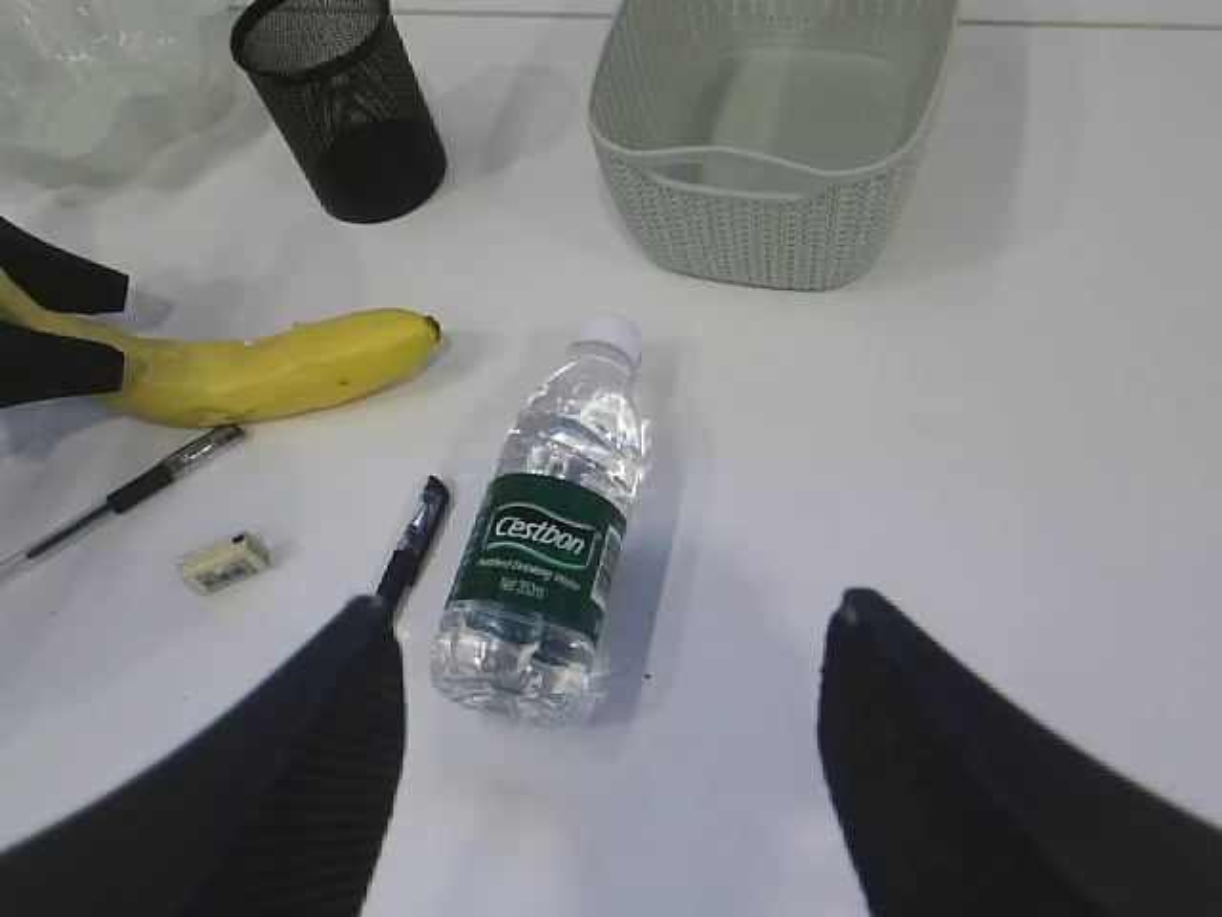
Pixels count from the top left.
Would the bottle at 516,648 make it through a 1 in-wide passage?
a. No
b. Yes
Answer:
a
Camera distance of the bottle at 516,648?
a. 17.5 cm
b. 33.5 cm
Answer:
b
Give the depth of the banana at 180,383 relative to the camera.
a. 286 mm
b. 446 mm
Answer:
b
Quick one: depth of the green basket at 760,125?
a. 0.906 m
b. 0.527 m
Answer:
b
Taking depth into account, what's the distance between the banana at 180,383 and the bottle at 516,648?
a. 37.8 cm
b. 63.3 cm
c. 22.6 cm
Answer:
c
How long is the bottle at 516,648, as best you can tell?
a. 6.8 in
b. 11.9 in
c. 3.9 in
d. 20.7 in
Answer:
a
